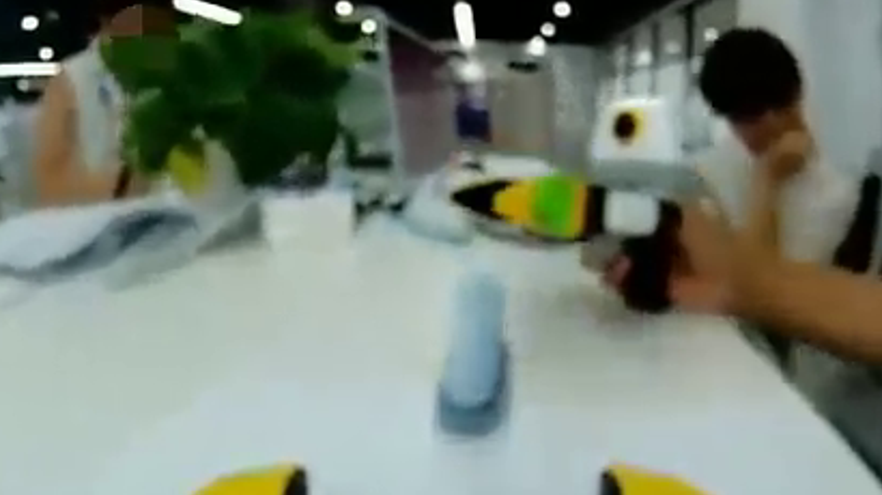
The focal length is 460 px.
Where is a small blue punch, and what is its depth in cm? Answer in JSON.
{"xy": [472, 354], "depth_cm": 17.3}
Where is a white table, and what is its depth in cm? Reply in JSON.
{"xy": [106, 442], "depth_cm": 14.6}
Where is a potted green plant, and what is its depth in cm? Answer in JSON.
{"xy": [244, 95], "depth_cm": 37.7}
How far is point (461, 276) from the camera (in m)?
0.378
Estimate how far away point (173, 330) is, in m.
0.255
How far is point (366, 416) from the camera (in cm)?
19.3
